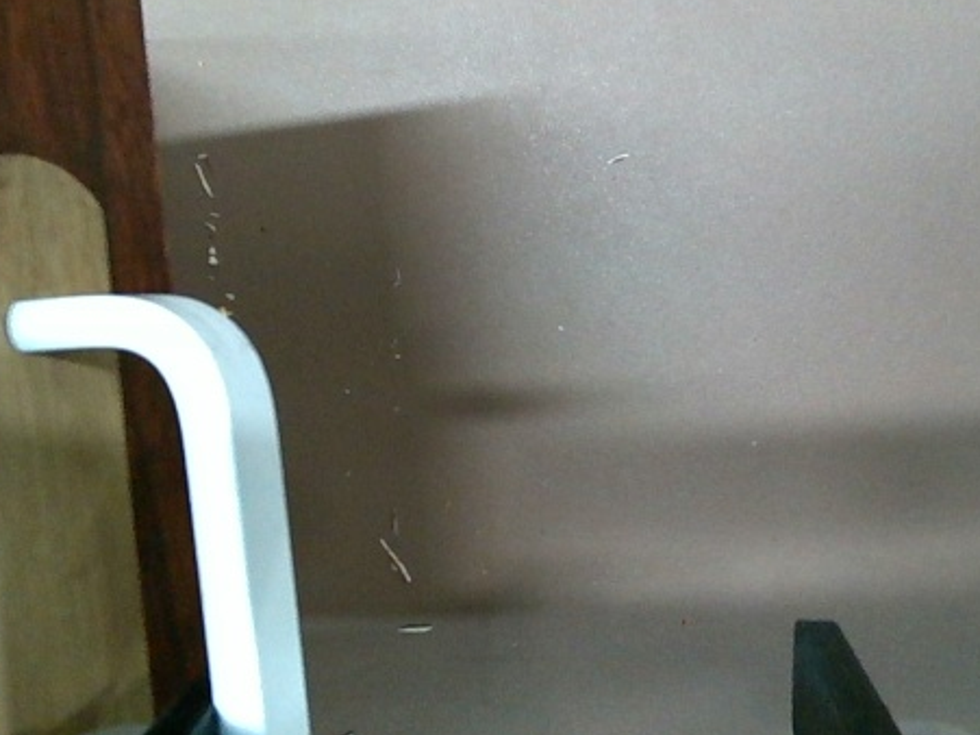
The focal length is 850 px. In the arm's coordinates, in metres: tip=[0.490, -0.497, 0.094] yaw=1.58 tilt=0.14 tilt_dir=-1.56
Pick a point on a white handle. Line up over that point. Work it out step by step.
White handle: pixel (209, 366)
Where the gripper would land: (614, 488)
Error right in the image ≈ -0.033 m
Error up in the image ≈ 0.061 m
Image right, in the arm's axes = (cos(yaw), sin(yaw)) = (cos(1.58), sin(1.58)) = (-0.009, 1.000)
Image up, in the arm's axes = (-sin(yaw), cos(yaw)) = (-1.000, -0.009)
Move = error right × image right + error up × image up = -0.033 × (-0.009, 1.000) + 0.061 × (-1.000, -0.009) = (-0.061, -0.034) m
New position = tip + move = (0.490, -0.497) + (-0.061, -0.034) = (0.429, -0.531) m
Length of the move = √((-0.061)² + (-0.034)²) = 0.070 m
Already lined up (within 0.02 m)? 0.070 ≥ 0.02, so no
